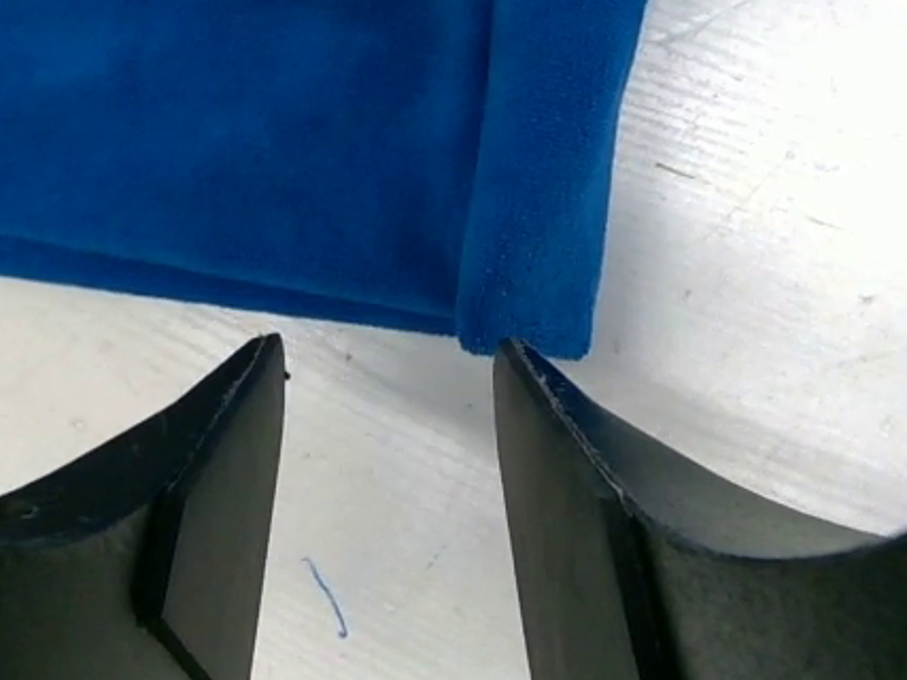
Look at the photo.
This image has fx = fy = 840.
The blue towel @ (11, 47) lies to the gripper's left.
The approach-axis offset between the TCP and the blue towel is 100 mm.
